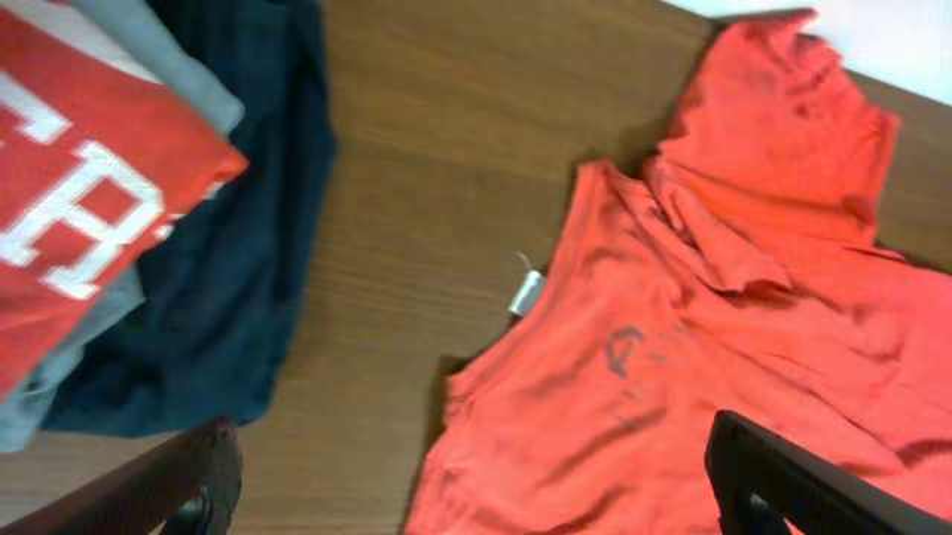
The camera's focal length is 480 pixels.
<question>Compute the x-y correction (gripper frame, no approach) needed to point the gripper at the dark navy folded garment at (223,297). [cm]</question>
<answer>left by 13.2 / down by 5.1</answer>
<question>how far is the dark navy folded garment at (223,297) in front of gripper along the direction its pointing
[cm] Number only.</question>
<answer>14.6</answer>
